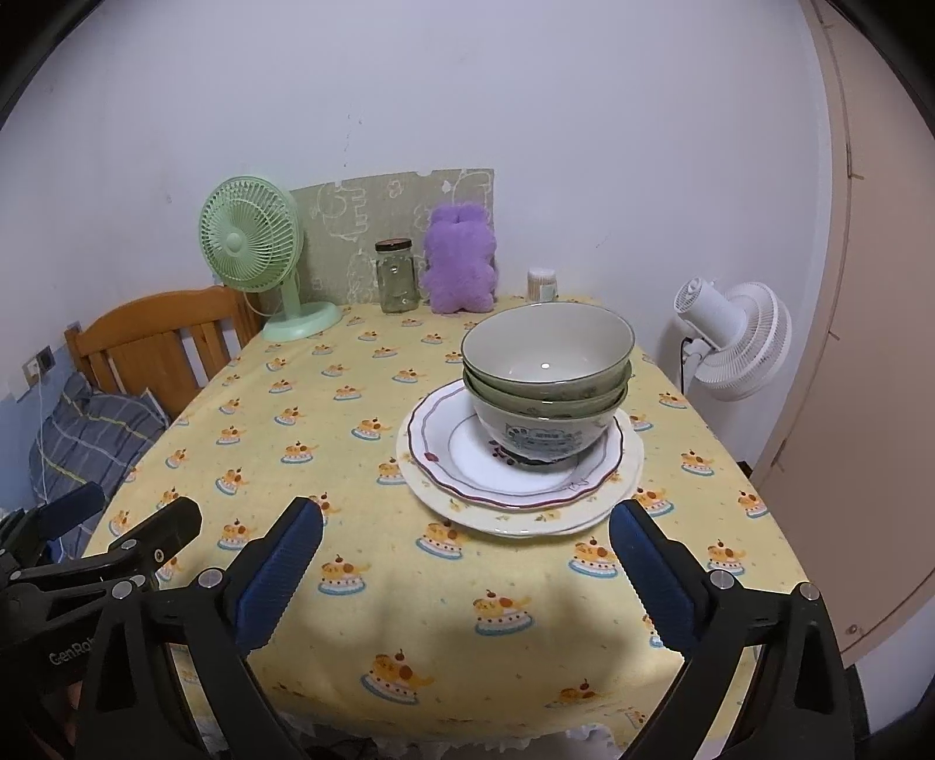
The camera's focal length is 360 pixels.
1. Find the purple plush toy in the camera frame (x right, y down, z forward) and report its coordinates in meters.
-0.010, -0.222, 0.630
